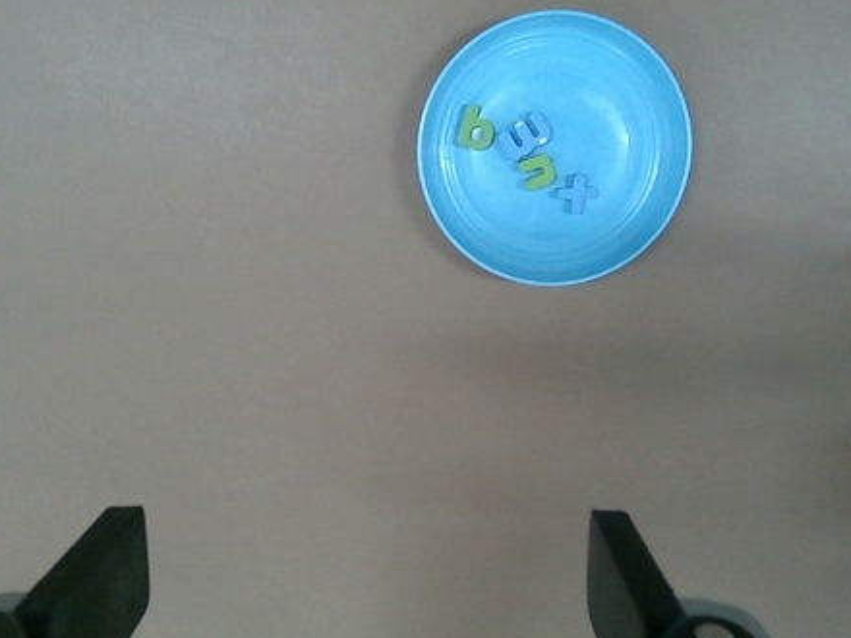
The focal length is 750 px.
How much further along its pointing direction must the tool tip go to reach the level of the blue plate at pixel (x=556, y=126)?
16.2 inches
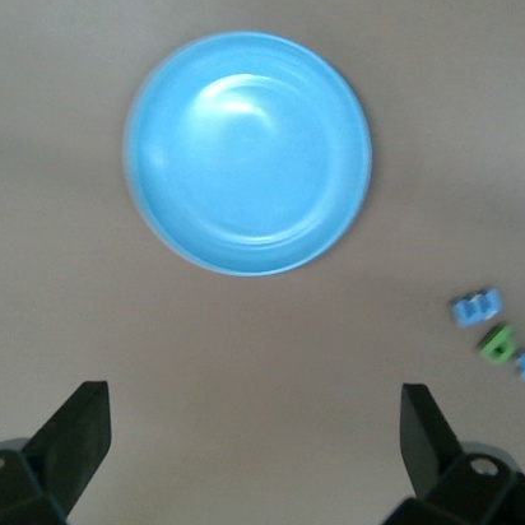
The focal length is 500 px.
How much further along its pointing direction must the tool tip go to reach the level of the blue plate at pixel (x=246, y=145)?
10.3 inches
